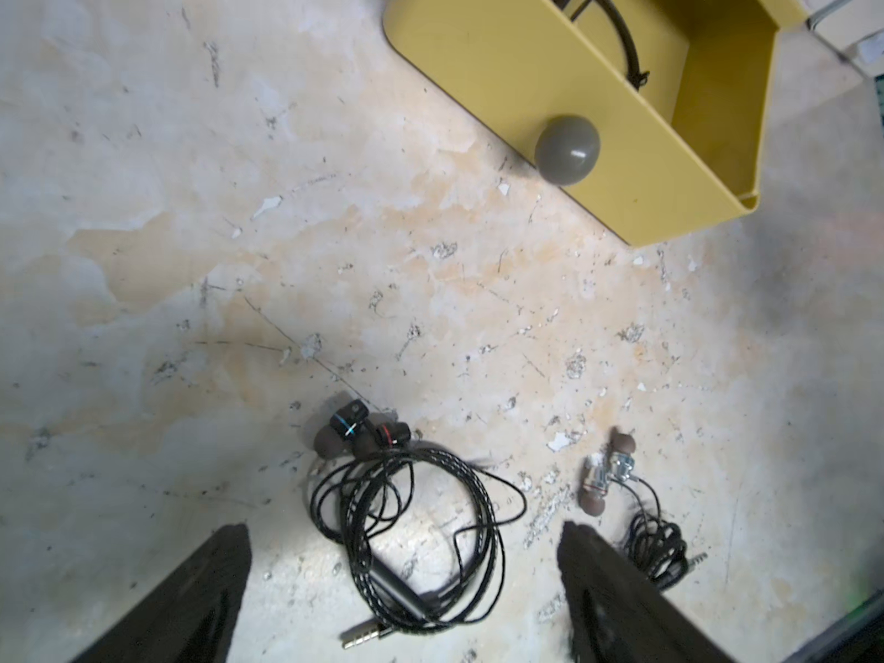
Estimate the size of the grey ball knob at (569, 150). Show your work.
Real size ~ 2.8 cm
Edges: (538, 139), (596, 160)
Size in the image = sqrt((596 - 538)**2 + (160 - 139)**2) = 62 px
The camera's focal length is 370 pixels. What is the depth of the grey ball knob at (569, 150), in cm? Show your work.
Depth = focal length * real size / size in the image = 370 * 2.8 / 62 = 16.7 cm
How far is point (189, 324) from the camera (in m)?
0.133
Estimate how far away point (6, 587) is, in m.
0.106
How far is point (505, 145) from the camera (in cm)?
20.5
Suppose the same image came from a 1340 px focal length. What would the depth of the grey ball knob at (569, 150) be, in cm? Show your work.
Depth = focal length * real size / size in the image = 1340 * 2.8 / 62 = 60.5 cm
